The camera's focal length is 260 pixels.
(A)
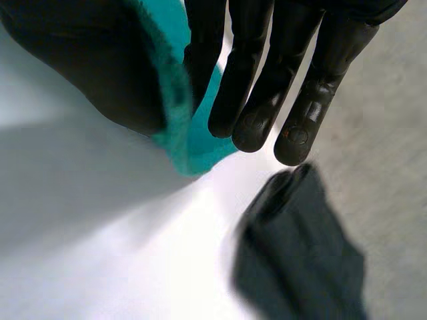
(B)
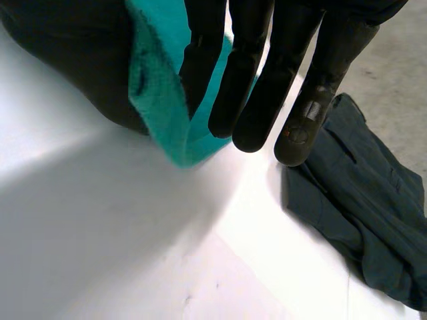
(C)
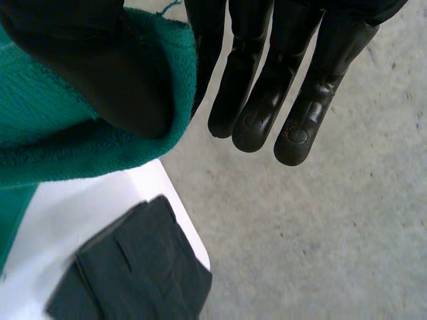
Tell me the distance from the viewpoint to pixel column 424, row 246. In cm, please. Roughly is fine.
63

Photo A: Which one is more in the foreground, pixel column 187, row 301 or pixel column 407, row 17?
pixel column 187, row 301

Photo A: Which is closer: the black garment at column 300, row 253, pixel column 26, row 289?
pixel column 26, row 289

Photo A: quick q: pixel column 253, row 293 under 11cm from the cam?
no

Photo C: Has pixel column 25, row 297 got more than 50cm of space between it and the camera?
no

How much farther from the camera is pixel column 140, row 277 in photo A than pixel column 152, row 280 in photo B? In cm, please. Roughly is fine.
3

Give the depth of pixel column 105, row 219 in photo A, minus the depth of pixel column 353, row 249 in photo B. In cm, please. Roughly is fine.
-9

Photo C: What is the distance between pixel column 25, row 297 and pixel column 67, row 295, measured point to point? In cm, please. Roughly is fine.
4

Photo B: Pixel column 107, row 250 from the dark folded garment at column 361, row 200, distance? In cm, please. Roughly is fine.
23

